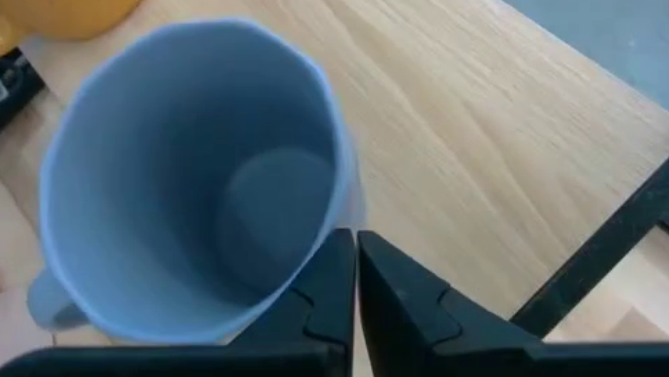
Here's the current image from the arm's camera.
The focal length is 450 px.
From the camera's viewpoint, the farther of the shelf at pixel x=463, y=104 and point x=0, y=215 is point x=0, y=215.
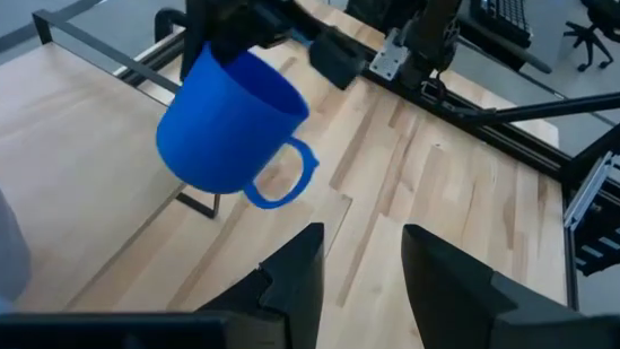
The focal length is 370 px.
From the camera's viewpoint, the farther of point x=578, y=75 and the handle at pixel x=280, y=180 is point x=578, y=75.
